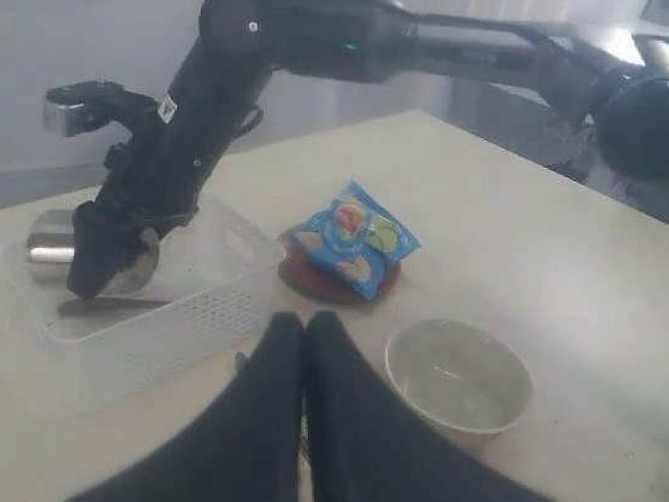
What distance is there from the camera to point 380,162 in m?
1.010

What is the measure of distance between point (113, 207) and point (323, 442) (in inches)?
18.72

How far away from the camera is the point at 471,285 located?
29.31 inches

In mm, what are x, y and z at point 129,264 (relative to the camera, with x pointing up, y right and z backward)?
(-12, -184, -544)

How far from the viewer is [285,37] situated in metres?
0.428

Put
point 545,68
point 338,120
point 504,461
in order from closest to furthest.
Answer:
point 545,68
point 504,461
point 338,120

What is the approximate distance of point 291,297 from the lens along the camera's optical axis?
2.209ft

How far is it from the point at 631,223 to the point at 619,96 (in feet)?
1.983

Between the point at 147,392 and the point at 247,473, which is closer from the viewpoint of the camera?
the point at 247,473

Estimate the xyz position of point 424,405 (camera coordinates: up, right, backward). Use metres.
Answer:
(-0.136, 0.079, -0.555)

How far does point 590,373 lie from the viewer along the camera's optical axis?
0.645 metres

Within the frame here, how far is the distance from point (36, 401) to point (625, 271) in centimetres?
70.7

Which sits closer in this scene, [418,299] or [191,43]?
[418,299]

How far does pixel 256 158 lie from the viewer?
0.961 metres

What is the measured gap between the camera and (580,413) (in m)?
0.595

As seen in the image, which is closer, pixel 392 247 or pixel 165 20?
pixel 392 247

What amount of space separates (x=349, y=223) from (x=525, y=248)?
28.6 cm

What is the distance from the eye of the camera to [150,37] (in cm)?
102.3

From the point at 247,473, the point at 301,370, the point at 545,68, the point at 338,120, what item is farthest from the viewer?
the point at 338,120

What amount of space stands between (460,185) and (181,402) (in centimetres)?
60.0

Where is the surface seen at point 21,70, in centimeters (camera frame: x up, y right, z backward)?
(28.2, -49.1, -92.3)

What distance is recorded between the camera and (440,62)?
1.461 ft

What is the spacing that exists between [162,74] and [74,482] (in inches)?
31.51
